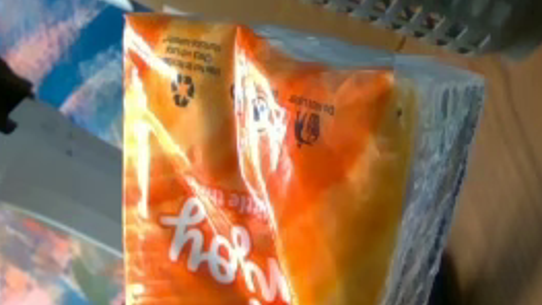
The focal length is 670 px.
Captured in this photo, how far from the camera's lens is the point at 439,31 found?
0.569m

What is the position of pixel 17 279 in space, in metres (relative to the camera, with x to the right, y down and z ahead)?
(-0.444, 0.224, 1.223)

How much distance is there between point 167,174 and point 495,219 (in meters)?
0.469

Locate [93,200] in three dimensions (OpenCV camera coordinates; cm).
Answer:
(-11.0, 3.1, 43.2)

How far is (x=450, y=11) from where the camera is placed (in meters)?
0.551

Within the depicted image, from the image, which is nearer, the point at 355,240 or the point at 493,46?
the point at 355,240

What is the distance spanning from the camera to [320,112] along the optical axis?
0.079 metres

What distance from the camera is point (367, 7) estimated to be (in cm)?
55.9

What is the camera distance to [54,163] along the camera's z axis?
1.405ft

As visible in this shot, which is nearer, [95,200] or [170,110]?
[170,110]

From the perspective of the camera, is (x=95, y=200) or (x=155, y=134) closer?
(x=155, y=134)

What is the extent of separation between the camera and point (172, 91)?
4.02 inches

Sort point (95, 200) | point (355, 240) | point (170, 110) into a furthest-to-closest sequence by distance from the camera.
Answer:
point (95, 200) > point (170, 110) > point (355, 240)

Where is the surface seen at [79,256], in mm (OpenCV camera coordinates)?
(-330, 182, 1199)

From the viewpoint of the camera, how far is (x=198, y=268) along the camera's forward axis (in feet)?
0.345

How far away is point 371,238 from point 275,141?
17mm

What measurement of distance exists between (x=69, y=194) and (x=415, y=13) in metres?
0.316

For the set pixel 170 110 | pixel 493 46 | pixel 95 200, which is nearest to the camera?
pixel 170 110

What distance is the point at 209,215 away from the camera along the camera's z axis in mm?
102

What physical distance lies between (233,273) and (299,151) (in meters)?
0.030

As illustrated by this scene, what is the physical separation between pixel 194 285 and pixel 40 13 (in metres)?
0.978

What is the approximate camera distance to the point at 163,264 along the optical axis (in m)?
0.108
